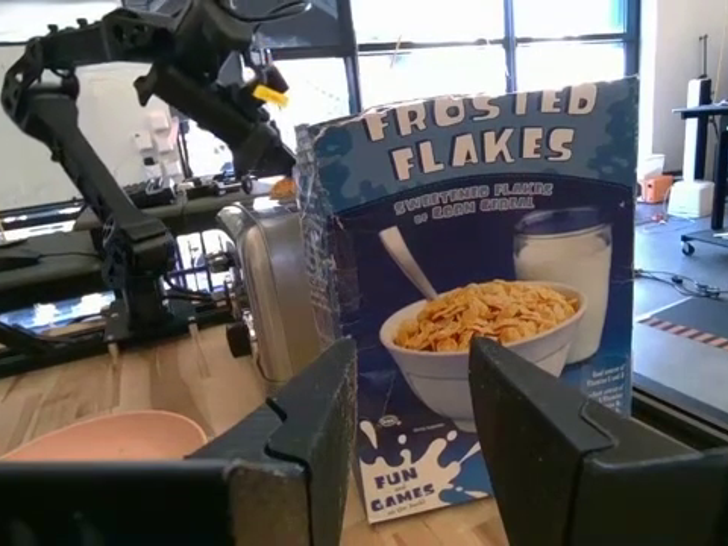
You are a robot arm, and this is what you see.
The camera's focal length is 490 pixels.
What is the distance between the camera and the point at (263, 414)?
(A) 6.9 centimetres (B) 11.7 centimetres (C) 4.1 centimetres
Answer:
A
Let me know the depth of the point at (540, 439).
(A) 3.8 centimetres (B) 6.9 centimetres (C) 2.1 centimetres (D) 1.2 centimetres
Answer:
B
From the camera, how far is the point at (366, 449)?
(A) 31.1 centimetres (B) 56.3 centimetres (C) 17.2 centimetres
Answer:
A
Estimate how far the point at (472, 247) lies from the point at (577, 313) in the physical scene.
(A) 17.6 centimetres (B) 8.3 centimetres
Answer:
B
